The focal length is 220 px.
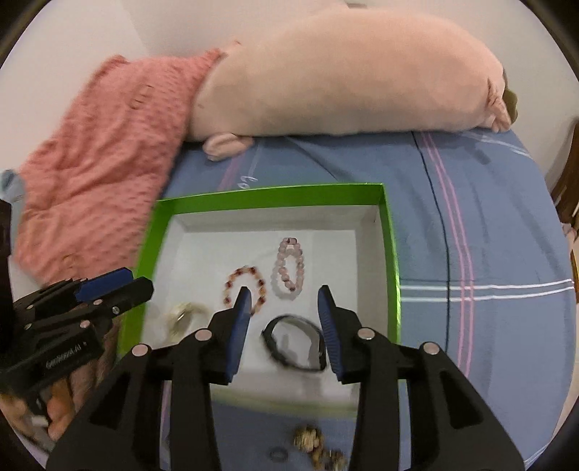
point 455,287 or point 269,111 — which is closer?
point 455,287

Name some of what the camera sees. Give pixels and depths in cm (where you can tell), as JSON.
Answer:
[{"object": "cream bangle", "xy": [183, 313]}, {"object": "coral knit blanket", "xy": [101, 152]}, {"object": "pale pink bead bracelet", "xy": [288, 270]}, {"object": "green-rimmed white box", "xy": [389, 236], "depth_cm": 18.1}, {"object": "pink plush pillow", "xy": [344, 73], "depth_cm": 24.2}, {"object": "black band", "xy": [295, 342]}]

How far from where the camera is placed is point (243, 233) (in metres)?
0.29

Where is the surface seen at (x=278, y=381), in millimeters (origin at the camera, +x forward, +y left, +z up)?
(200, 8, -153)

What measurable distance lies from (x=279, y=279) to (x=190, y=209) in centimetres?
14.6

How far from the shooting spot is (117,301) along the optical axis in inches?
4.55

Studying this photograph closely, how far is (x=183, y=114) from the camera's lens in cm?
33.9

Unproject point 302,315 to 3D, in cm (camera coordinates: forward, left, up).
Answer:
(22.9, -1.7, -8.4)

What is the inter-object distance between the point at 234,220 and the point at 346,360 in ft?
0.80

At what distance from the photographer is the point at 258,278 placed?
259mm

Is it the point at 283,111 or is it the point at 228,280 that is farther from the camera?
the point at 283,111

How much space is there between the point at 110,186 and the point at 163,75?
0.779 ft

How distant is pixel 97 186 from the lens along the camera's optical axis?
26.9cm

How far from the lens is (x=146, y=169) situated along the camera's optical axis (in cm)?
33.1

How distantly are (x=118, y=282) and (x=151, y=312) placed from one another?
0.10 metres

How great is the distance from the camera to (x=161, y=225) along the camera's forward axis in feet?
0.87

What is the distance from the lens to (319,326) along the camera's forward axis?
0.22m

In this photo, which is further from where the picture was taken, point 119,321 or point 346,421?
point 119,321
